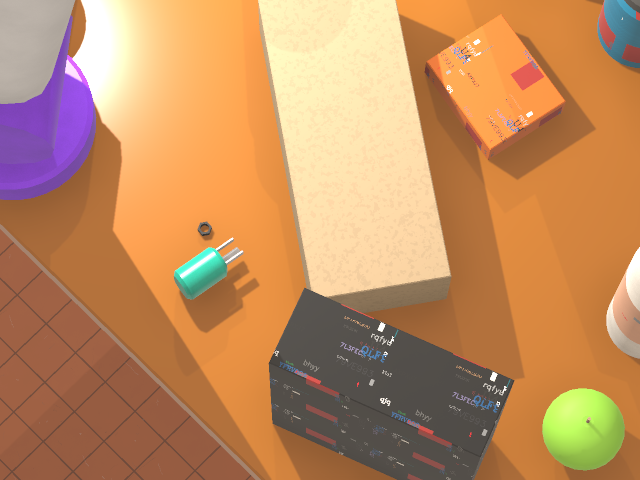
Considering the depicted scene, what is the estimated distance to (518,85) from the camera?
184.1cm

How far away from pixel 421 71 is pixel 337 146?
0.420 feet

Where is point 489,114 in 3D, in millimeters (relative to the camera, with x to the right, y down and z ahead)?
(132, -98, 1835)

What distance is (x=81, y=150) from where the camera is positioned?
1821 mm

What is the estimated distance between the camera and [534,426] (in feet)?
5.882

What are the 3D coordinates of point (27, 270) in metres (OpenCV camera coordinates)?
(-0.315, 0.033, 2.534)

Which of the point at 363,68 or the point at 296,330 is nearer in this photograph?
the point at 296,330

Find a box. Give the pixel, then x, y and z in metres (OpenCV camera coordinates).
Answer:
(494, 86), at (0.136, -0.120, 1.841)

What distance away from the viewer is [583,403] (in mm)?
1743

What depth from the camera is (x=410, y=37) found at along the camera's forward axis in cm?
188.0

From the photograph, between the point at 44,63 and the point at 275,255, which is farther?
the point at 275,255

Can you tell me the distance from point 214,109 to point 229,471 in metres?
0.703

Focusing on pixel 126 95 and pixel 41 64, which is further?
pixel 126 95

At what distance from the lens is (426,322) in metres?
1.815

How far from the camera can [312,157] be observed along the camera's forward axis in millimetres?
1781

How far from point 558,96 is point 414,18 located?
13.6 centimetres

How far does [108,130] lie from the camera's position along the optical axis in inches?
73.11

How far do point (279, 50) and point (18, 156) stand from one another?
21.6 cm
